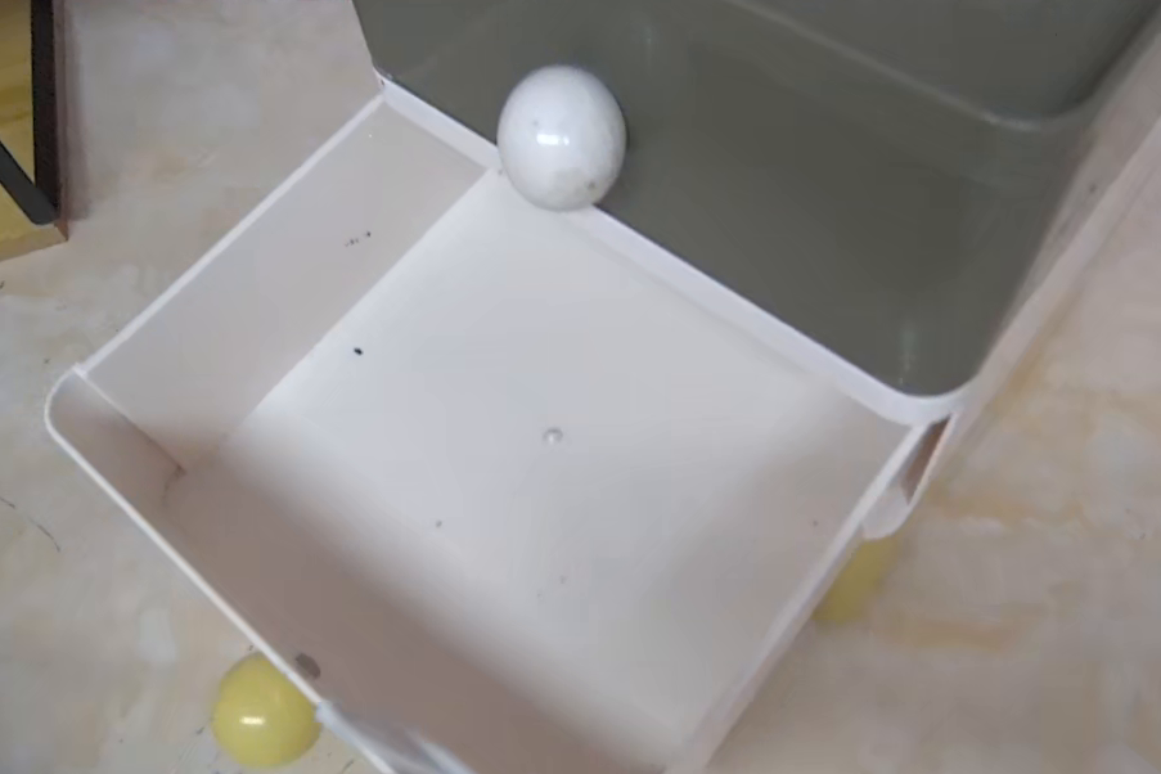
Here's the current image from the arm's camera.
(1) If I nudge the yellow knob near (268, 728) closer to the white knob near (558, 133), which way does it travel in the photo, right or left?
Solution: right
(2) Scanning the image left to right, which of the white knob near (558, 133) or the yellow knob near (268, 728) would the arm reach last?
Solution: the white knob
